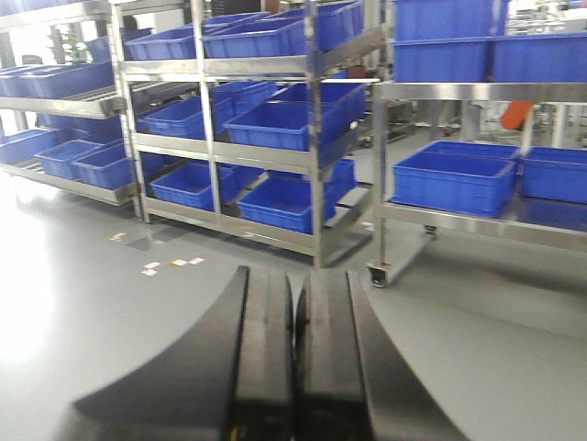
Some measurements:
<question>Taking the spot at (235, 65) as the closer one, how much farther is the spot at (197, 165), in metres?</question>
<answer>Approx. 0.73 m</answer>
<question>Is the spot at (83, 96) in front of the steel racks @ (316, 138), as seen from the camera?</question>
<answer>No</answer>
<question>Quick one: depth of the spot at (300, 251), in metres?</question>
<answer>Approx. 2.08 m</answer>
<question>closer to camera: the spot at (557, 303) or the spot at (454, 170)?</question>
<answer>The spot at (557, 303)</answer>
